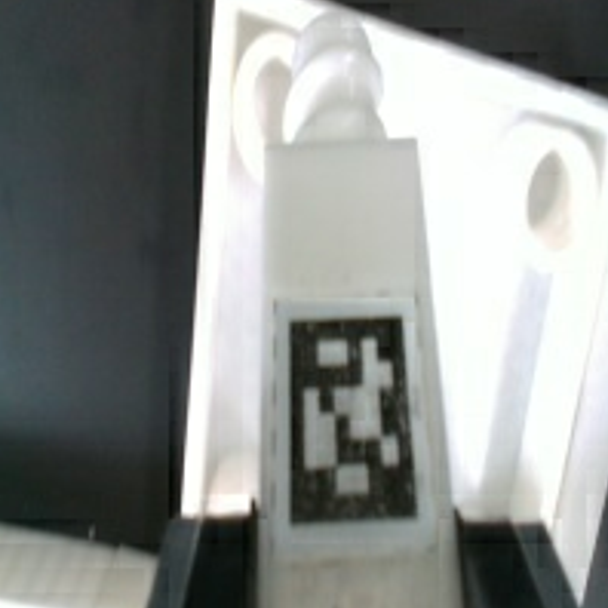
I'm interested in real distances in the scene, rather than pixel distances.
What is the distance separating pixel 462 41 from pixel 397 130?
35 millimetres

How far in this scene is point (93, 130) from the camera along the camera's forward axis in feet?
0.71

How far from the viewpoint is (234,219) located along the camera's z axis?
219mm

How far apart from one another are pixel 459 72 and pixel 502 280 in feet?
0.20

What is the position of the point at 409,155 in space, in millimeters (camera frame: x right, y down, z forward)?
(20, -16, 89)

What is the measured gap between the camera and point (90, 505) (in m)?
0.25

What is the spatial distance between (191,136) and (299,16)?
56mm

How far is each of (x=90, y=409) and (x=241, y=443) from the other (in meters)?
0.07

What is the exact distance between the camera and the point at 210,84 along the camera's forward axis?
213mm

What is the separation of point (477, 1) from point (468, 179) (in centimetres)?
4.3

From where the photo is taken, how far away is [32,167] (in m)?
0.22

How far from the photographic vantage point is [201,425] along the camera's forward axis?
21.0 cm

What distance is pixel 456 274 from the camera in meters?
0.23

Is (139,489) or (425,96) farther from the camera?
(139,489)

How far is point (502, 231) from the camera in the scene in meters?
0.22

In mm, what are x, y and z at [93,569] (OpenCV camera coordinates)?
(-101, 72, 239)

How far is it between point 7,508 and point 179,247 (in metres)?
0.12

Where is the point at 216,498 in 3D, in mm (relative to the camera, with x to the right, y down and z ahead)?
(-41, 51, 230)

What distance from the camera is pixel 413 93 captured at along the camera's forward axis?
212mm

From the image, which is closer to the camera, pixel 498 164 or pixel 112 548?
pixel 498 164

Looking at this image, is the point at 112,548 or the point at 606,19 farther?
the point at 112,548
